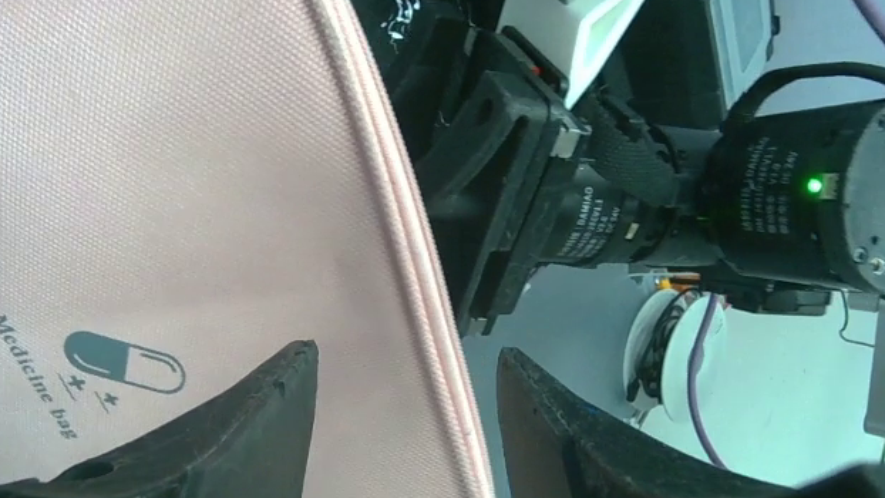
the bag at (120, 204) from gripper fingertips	0.105 m.
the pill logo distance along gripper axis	0.039 m.
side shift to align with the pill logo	Left 0.107 m.
